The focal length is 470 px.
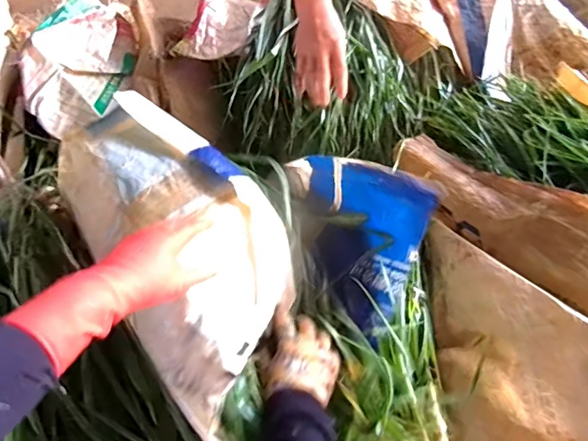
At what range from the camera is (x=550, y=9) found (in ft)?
3.479

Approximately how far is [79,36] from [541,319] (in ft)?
3.654

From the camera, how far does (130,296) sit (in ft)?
1.431

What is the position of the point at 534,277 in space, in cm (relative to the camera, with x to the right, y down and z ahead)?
(34.8, 8.2, 65.2)

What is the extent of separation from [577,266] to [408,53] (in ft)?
2.071

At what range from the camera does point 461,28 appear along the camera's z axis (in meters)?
1.045

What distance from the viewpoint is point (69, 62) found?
1.060m

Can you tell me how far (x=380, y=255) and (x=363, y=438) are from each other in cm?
23.7

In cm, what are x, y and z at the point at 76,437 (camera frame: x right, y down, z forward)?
(-24.4, 24.6, 57.0)

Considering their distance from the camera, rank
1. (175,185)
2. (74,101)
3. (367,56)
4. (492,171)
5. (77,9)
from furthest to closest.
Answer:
(77,9) → (74,101) → (367,56) → (492,171) → (175,185)

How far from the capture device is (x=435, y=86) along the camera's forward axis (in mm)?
1022

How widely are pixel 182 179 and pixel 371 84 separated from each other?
446 millimetres

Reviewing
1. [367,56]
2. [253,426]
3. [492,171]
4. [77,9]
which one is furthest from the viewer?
[77,9]

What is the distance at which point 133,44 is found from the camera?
3.854 feet

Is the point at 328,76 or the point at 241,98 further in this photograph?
the point at 241,98

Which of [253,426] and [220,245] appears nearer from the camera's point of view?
[253,426]

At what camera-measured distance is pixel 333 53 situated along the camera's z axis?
0.788m

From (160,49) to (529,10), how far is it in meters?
0.890

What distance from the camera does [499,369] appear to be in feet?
1.984

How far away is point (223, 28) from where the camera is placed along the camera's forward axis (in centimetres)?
114.3

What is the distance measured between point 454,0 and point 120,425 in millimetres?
1104

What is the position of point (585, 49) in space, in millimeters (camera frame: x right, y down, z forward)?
(670, -394, 1000)

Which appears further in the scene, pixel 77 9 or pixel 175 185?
pixel 77 9
